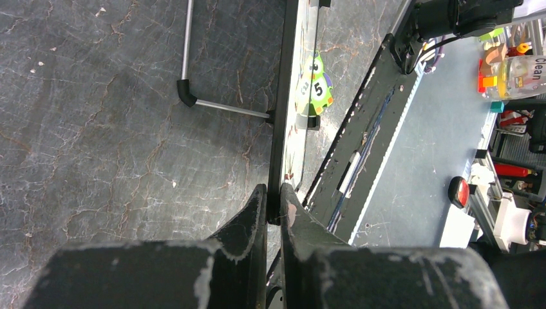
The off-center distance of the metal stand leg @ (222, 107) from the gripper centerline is 5.3 cm left.
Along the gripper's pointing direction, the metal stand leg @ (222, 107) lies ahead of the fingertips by 13.7 cm.
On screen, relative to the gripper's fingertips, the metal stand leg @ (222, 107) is higher.
